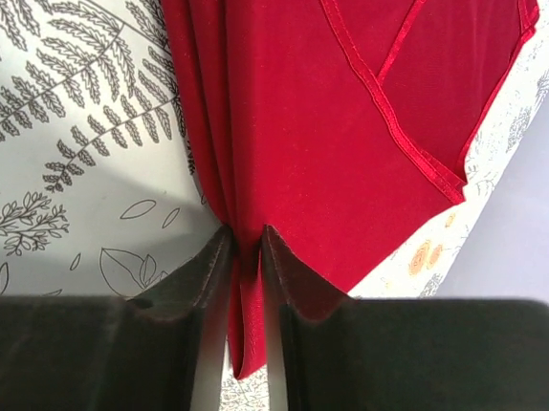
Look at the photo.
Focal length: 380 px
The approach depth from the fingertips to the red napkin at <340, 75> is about 5.9cm.
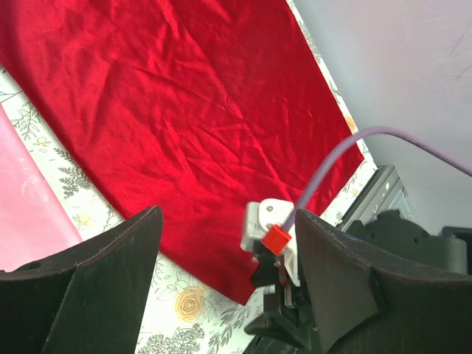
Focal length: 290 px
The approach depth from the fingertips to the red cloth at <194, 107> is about 25.1cm.
